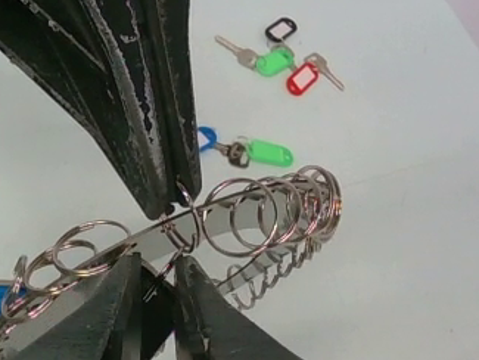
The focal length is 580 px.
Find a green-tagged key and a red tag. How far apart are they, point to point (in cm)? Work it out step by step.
Green-tagged key: at (261, 152), depth ≈ 54.3 cm
Red tag: at (304, 78), depth ≈ 60.0 cm
Difference in the image plane ≈ 9.8 cm
Depth difference = 60.0 - 54.3 = 5.7 cm
Straight-line distance = √(difference in the image plane² + depth difference²) = √(9.8² + 5.7²) = 11.3 cm
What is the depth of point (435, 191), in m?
0.576
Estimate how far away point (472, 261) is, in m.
0.545
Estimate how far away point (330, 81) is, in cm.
61.5
